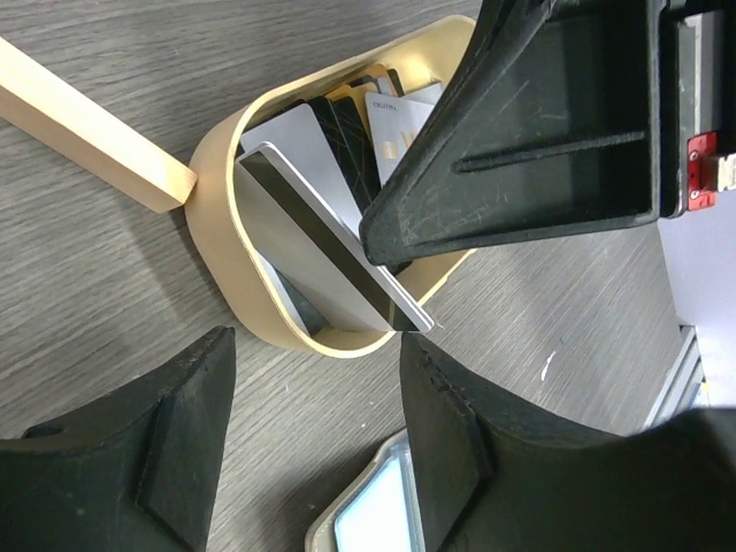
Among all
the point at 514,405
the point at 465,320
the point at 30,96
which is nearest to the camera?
the point at 514,405

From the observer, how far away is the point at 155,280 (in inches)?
6.92

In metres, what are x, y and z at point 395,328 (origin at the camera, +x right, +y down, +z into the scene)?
(0.010, 0.020, 0.188)

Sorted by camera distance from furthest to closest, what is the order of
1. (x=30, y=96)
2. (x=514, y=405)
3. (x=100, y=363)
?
(x=100, y=363), (x=30, y=96), (x=514, y=405)

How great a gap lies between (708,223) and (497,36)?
20.81 inches

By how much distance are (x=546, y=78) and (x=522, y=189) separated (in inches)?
1.18

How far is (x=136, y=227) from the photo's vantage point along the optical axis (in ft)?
0.564

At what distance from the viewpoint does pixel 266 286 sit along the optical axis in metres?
0.159

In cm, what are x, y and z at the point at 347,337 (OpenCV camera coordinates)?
(-0.8, 2.5, 20.0)

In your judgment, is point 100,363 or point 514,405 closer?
point 514,405

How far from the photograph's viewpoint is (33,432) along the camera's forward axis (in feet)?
0.219

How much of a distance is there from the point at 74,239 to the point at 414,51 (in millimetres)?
179

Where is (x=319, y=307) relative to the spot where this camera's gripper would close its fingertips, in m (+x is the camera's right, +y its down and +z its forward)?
(-0.004, -0.006, 0.053)

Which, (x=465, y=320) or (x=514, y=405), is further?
(x=465, y=320)

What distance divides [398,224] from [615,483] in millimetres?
105

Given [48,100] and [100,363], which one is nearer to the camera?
[48,100]

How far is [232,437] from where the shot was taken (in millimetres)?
195

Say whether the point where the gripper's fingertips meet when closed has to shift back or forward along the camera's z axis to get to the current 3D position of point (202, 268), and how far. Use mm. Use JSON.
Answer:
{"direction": "forward", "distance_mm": 41}

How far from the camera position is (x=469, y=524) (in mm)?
79

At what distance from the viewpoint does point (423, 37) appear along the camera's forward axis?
231 millimetres

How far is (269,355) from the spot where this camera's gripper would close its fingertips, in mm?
68

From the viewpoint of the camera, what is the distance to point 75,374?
0.155 m

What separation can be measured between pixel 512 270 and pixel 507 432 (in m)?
0.289

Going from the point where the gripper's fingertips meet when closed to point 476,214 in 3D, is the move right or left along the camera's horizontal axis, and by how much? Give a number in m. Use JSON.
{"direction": "right", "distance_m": 0.047}

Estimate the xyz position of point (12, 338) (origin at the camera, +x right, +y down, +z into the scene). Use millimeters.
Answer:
(-110, 19, 143)

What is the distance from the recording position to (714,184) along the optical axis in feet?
0.437

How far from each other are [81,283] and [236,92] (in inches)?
3.93
